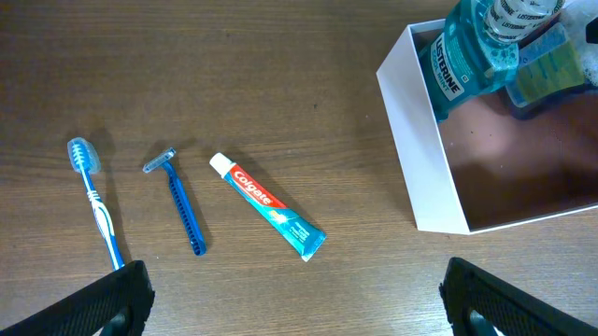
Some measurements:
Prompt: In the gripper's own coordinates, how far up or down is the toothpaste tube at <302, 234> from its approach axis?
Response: 128 millimeters down

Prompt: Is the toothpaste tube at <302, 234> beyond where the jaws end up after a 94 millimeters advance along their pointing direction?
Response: Yes

